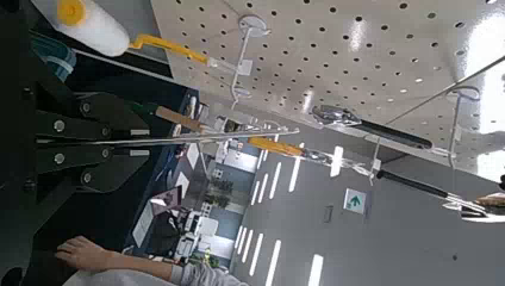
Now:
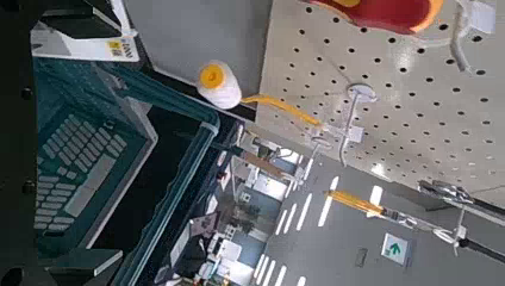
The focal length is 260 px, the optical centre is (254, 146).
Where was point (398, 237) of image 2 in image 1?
[358, 191]
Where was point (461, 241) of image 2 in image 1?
[377, 173]
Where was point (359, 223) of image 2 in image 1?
[323, 183]
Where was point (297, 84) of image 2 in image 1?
[192, 24]
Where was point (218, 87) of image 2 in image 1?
[80, 23]
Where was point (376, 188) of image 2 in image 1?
[338, 149]
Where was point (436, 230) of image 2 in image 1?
[354, 165]
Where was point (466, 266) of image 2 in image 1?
[413, 206]
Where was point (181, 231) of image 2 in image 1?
[142, 210]
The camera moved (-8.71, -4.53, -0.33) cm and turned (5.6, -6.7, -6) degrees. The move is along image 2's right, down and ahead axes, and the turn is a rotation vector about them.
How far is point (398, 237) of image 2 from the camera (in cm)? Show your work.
Same point in image 1: (358, 191)
Lens distortion: small
With the camera's turn undone = (358, 191) rotated by (-5.6, 6.7, 6) degrees = (391, 234)
Parallax in x = 391 - 398 = -7 px, too small to triangulate
Depth ~ 271.9 cm
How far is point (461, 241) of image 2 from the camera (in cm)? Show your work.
Same point in image 1: (377, 173)
Lens distortion: small
With the camera's turn undone = (377, 173) rotated by (-5.6, 6.7, 6) degrees = (414, 217)
Parallax in x = 414 - 461 = -47 px
Pixels from centre = 414 - 254 = 160 px
Depth = (focal length * move right - pixels from centre * move ahead) / parallax = (260 * (-8.71) - 160 * (-0.33)) / (-47) = (-2264.6 - (-52.8)) / (-47) = -2211.8 / (-47) = 47.1 cm
